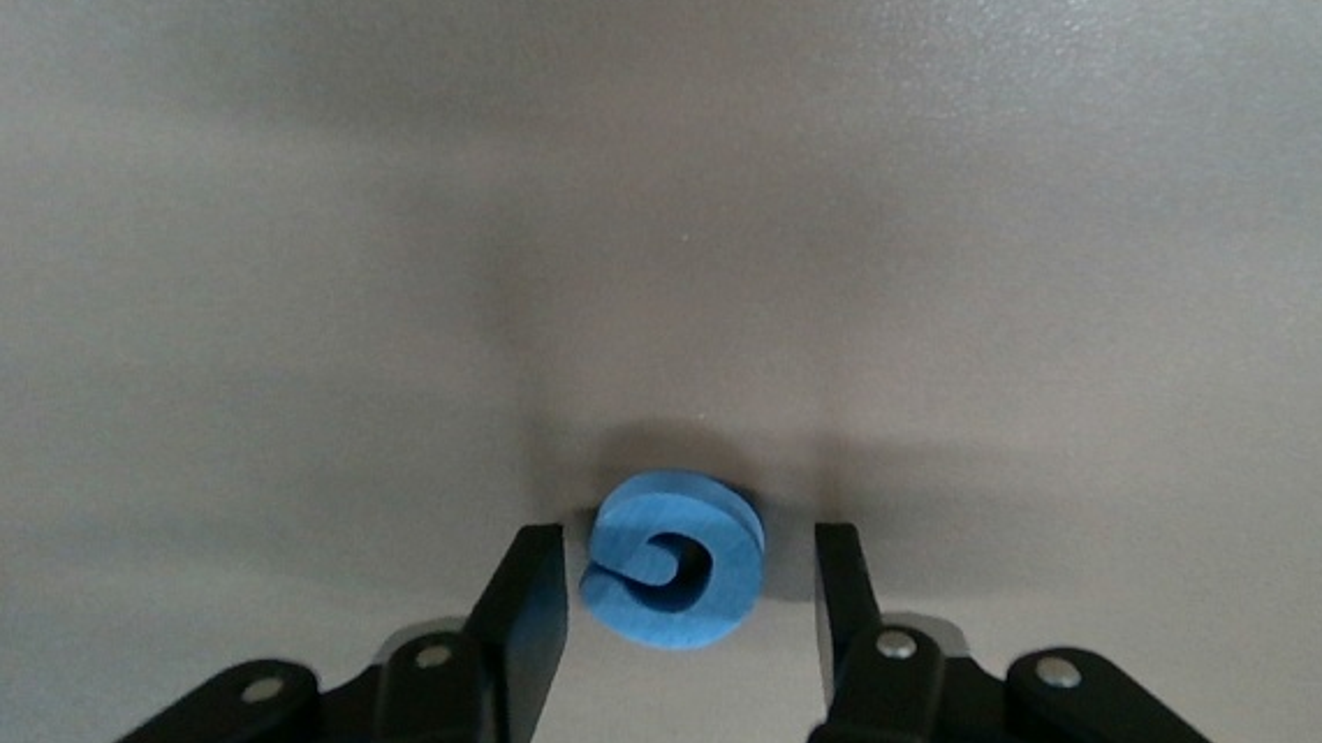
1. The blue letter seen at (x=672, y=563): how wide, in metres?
approximately 0.030 m
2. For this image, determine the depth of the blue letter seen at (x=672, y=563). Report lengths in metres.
approximately 0.153 m
